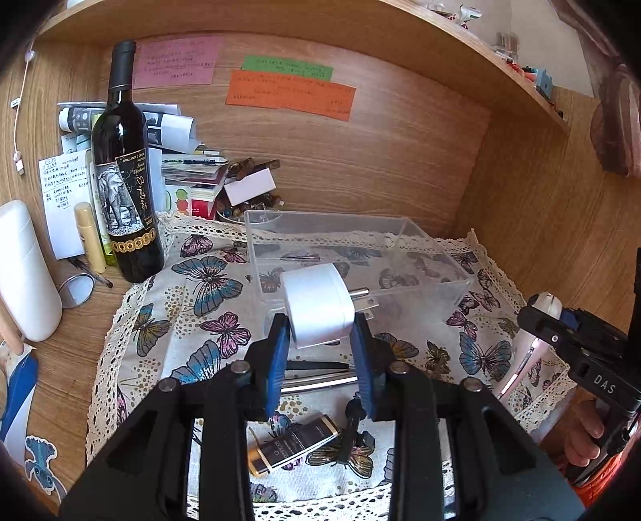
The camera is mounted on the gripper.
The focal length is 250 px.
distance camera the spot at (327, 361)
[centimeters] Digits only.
22.3
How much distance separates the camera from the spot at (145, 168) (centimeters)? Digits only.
20.3
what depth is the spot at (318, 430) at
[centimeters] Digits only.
15.6
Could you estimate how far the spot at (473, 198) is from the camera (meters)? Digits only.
0.462
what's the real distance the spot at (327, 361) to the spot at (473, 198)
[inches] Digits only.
18.5
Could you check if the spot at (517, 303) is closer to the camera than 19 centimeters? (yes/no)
no
